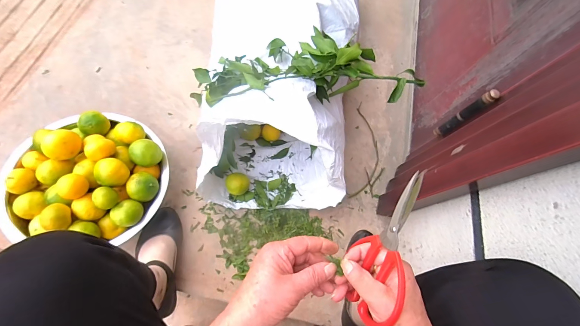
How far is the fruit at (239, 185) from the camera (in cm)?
70.9
